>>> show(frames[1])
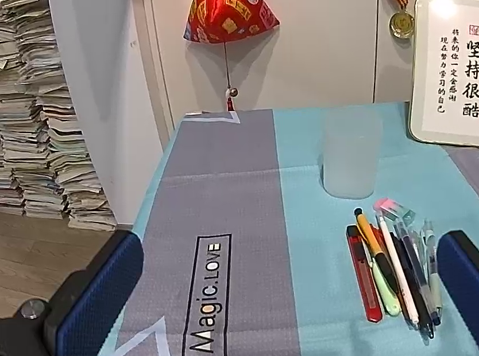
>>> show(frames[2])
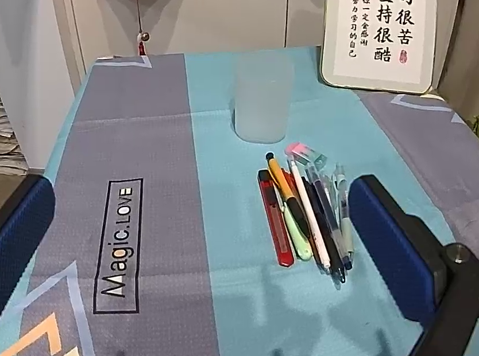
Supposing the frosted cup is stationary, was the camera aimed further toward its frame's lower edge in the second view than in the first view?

Yes

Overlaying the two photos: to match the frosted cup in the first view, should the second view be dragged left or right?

Right

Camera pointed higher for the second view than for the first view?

No

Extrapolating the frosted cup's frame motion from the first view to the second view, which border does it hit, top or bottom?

Top

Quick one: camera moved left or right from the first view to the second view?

Right

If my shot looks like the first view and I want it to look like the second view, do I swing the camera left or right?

Right

